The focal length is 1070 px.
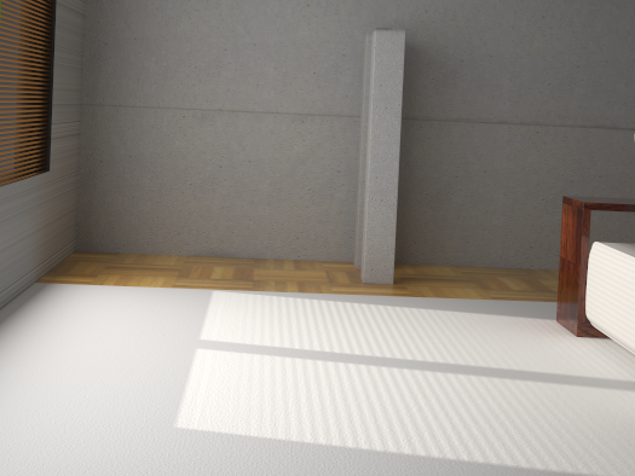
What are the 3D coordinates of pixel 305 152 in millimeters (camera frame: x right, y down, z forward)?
(-90, -636, 7939)

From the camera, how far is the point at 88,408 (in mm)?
4044

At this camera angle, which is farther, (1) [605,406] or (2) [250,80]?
(2) [250,80]

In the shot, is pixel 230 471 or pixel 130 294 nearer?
pixel 230 471

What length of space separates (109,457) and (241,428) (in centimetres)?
54

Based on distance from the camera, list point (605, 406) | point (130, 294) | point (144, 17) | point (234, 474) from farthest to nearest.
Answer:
point (144, 17), point (130, 294), point (605, 406), point (234, 474)

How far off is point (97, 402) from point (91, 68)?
419 cm

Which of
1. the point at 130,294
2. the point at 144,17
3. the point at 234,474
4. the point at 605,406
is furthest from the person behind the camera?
the point at 144,17

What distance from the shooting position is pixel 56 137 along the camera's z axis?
22.8 feet

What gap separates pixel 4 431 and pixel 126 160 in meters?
4.35

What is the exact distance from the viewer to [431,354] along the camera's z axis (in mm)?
5177

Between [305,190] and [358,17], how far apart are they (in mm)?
1347

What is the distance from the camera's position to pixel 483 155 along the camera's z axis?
26.3 ft

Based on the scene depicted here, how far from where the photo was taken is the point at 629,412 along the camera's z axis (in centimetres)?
434

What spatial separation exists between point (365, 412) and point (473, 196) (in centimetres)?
412

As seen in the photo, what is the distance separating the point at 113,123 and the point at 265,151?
1.14 m

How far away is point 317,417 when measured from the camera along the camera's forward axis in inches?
160

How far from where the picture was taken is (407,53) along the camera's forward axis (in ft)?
25.9

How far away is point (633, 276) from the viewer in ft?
16.3

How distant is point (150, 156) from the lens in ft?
25.9

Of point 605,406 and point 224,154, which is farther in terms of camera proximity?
point 224,154

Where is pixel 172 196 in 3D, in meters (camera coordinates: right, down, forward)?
(-1.08, -0.31, 7.94)

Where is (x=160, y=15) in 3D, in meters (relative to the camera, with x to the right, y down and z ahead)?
(-1.16, -1.64, 7.76)
